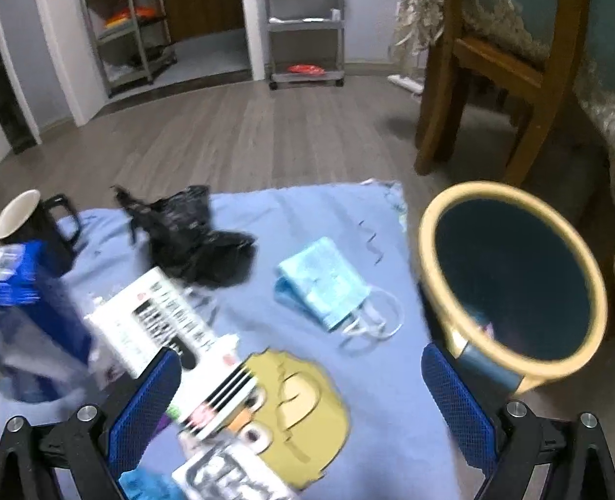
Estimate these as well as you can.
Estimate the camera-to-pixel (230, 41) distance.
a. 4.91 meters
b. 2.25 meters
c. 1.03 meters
b
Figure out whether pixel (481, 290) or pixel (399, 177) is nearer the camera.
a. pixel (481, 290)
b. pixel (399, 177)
a
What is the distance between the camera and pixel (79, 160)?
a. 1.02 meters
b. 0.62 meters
a
